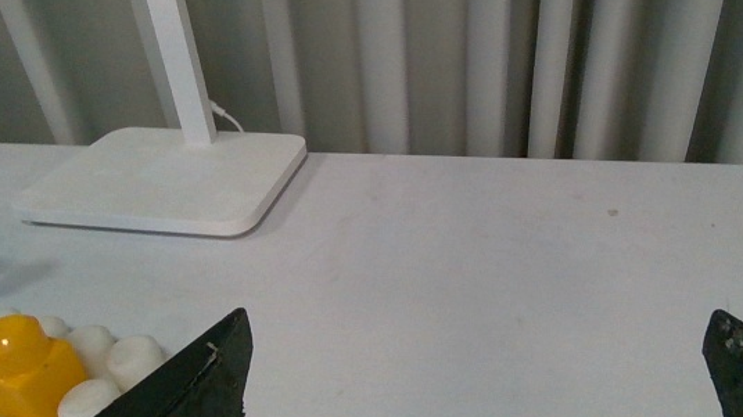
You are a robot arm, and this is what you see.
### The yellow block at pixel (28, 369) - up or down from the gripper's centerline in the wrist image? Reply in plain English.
To aim directly at the yellow block at pixel (28, 369), the end effector must shift, in its own camera frame, down.

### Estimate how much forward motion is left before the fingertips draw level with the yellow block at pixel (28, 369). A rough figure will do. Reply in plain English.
The along-axis distance from the fingertips to the yellow block at pixel (28, 369) works out to 110 mm.

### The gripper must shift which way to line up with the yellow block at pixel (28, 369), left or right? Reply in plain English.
To grasp the yellow block at pixel (28, 369), the jaws have to slide left.

